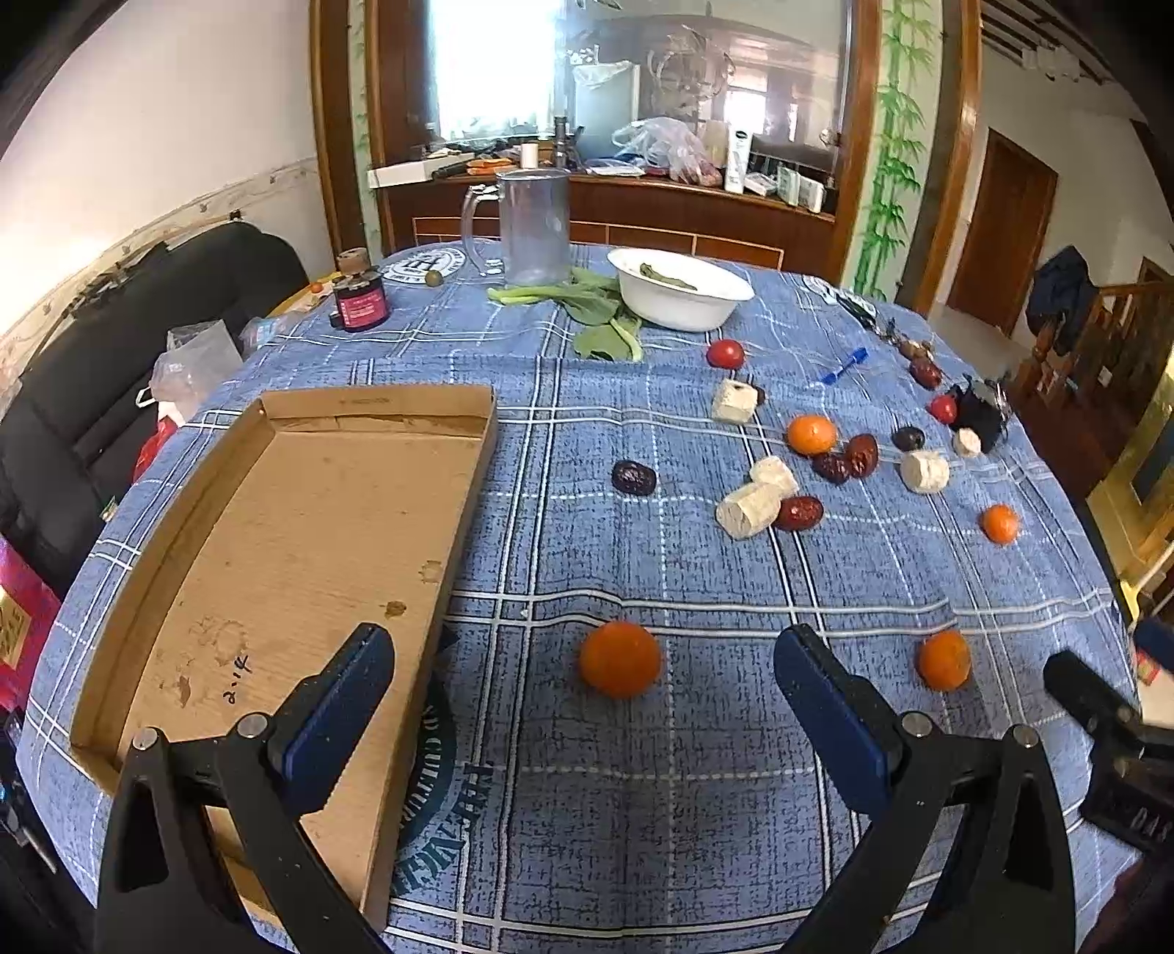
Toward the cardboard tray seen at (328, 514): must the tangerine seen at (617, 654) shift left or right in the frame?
left
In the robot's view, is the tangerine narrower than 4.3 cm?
yes
